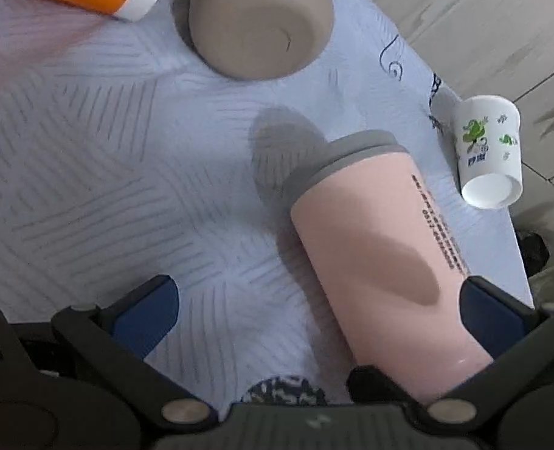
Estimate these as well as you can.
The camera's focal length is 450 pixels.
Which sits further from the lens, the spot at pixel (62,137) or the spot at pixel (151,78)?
The spot at pixel (151,78)
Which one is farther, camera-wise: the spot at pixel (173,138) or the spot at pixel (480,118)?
The spot at pixel (480,118)
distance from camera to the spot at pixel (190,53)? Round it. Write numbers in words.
Nine inches
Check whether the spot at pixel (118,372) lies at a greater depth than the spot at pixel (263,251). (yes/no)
No
